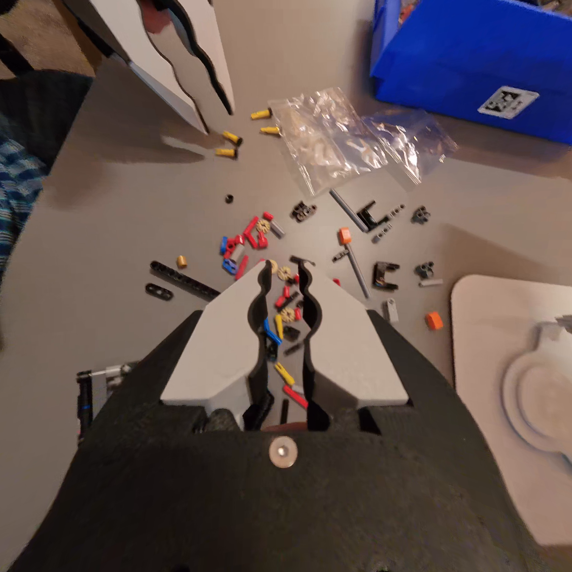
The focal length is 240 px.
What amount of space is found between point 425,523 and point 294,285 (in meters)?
0.187

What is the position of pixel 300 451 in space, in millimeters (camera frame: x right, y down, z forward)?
(3, 35, 50)

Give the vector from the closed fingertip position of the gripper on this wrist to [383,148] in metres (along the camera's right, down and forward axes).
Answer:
(0.106, -0.135, 0.109)

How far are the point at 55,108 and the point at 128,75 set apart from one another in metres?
0.102

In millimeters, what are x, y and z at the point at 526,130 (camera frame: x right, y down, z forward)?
(286, -185, 286)

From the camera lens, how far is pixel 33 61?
102.6 centimetres

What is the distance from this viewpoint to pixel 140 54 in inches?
6.58

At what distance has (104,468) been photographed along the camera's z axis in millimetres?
50

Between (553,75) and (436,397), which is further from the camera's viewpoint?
(553,75)

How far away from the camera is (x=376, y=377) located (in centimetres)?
6.9

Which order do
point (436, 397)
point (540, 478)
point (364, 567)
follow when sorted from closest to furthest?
1. point (364, 567)
2. point (436, 397)
3. point (540, 478)

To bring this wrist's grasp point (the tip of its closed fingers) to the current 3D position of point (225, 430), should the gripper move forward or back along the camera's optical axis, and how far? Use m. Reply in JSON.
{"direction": "back", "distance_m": 0.097}

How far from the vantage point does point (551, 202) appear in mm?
277

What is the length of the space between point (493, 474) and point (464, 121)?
373mm

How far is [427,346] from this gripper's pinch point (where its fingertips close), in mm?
168

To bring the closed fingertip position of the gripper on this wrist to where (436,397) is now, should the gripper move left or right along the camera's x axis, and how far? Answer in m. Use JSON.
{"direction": "right", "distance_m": 0.039}

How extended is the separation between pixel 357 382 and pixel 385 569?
0.116ft

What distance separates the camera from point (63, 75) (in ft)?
0.949

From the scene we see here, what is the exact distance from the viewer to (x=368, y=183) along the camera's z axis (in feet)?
0.832

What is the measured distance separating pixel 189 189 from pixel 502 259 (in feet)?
1.077

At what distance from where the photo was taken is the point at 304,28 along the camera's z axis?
11.24 inches

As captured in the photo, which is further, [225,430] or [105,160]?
[105,160]

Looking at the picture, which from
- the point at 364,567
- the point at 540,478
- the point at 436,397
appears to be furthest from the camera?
the point at 540,478

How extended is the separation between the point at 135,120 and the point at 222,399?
290 millimetres

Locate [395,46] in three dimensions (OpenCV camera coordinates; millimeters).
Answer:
(100, -219, 219)

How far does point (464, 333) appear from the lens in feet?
0.751

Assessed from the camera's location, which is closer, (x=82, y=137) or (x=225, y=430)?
(x=225, y=430)
